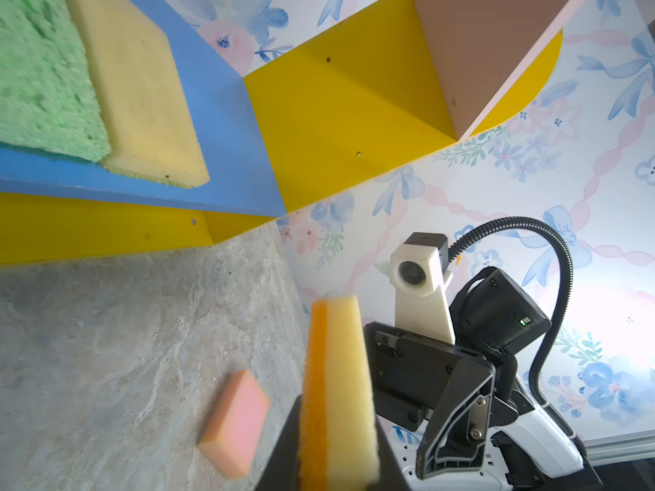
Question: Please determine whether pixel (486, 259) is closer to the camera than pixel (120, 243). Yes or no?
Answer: no

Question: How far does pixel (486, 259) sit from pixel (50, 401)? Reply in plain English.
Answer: A straight line from pixel (50, 401) to pixel (486, 259) would be 30.4 inches long.

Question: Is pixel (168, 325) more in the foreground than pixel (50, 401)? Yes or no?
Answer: no

